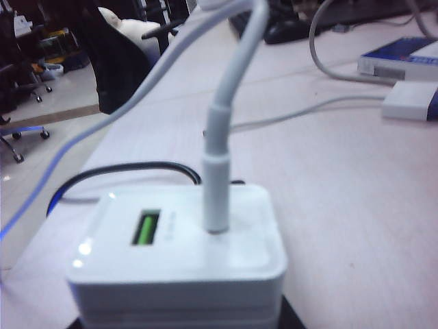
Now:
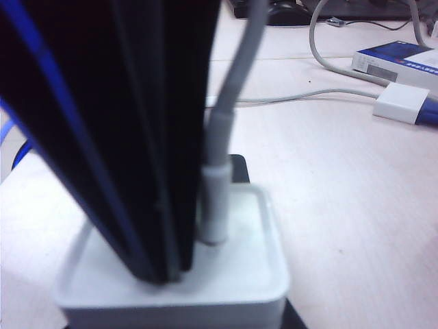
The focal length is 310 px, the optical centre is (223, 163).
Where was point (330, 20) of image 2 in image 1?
[334, 27]
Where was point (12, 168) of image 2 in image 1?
[46, 218]
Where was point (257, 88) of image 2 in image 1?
[264, 109]
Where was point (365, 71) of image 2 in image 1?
[372, 74]
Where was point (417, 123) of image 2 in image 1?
[428, 120]
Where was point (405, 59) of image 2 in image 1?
[411, 55]
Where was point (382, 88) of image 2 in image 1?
[389, 89]
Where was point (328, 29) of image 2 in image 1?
[334, 37]
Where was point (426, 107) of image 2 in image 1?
[436, 102]
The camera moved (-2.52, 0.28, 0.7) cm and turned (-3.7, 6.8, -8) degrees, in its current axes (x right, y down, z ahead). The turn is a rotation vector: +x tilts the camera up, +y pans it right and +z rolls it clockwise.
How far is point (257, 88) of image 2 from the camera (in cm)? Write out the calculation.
In image 1: (264, 109)
Lens distortion: small
Without the rotation = (264, 109) rotated by (3.7, -6.8, 8) degrees = (236, 93)
Shift in x = 236 - 257 = -21 px
Pixels from centre = 236 - 223 = 13 px
Depth = (focal length * move right - pixels from centre * move ahead) / shift = (310 * (-2.52) - 13 * 0.7) / (-21) = (-781.2 - 9.1) / (-21) = -790.3 / (-21) = 37.6 cm
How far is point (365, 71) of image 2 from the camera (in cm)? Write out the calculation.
In image 1: (372, 74)
Lens distortion: small
Without the rotation = (372, 74) rotated by (3.7, -6.8, 8) degrees = (343, 76)
Shift in x = 343 - 365 = -22 px
Pixels from centre = 343 - 223 = 120 px
Depth = (focal length * move right - pixels from centre * move ahead) / shift = (310 * (-2.52) - 120 * 0.7) / (-22) = (-781.2 - 84) / (-22) = -865.2 / (-22) = 39.3 cm
